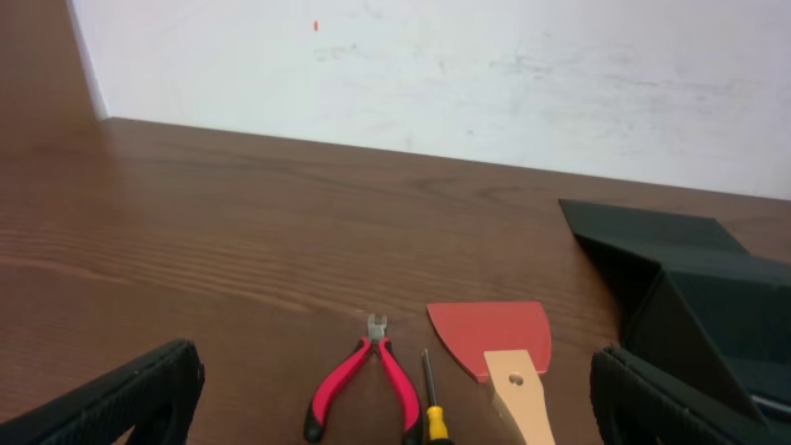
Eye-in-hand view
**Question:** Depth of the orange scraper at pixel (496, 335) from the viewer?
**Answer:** Around 30.8 centimetres

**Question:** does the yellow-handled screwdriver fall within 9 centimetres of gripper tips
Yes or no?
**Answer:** No

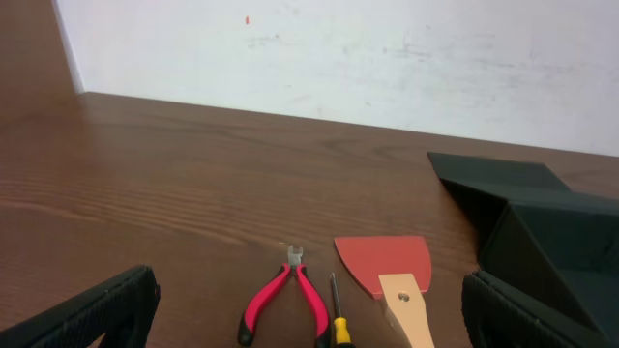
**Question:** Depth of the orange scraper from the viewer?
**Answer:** Around 30.8 centimetres

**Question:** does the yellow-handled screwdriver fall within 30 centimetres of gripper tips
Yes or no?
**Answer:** Yes

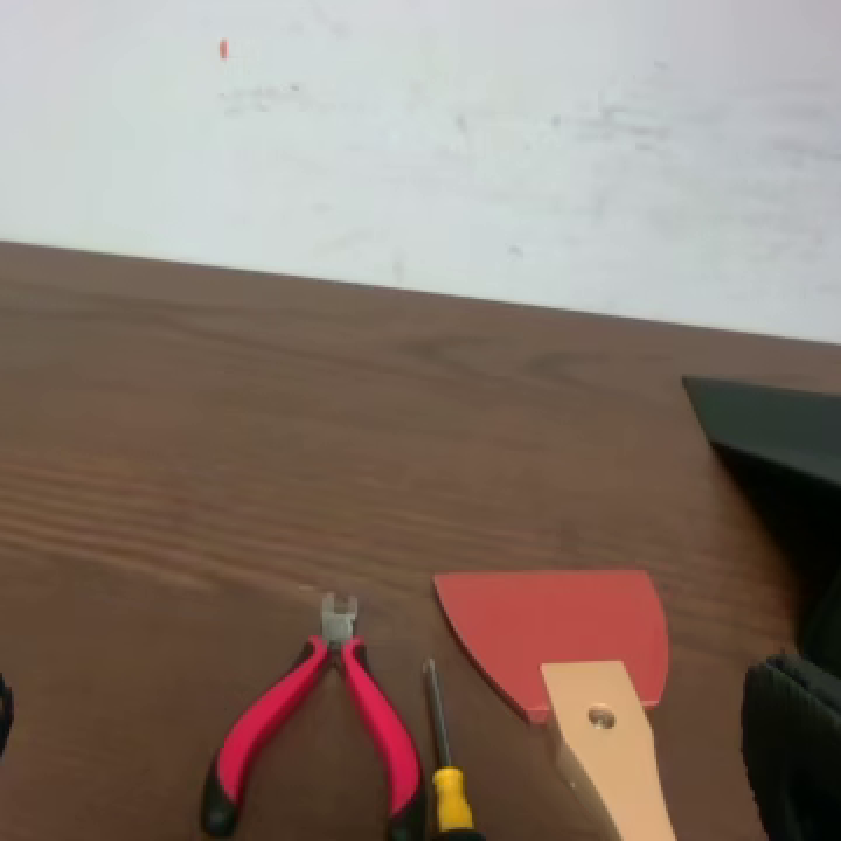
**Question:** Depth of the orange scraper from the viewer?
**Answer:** Around 30.5 centimetres

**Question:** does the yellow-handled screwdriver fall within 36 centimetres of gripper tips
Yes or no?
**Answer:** Yes

